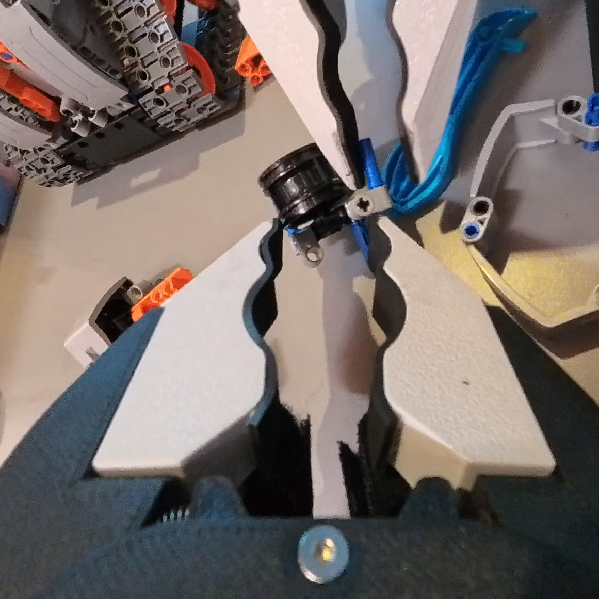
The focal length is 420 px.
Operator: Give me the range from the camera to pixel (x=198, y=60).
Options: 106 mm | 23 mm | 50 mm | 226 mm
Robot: 226 mm
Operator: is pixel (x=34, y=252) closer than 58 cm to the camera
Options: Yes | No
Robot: Yes
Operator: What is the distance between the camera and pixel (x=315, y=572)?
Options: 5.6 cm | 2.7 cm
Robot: 5.6 cm
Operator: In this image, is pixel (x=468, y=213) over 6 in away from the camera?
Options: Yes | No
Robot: No
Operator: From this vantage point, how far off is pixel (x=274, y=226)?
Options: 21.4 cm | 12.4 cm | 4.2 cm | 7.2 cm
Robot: 12.4 cm
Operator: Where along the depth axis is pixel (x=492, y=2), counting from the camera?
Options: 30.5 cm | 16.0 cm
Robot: 16.0 cm
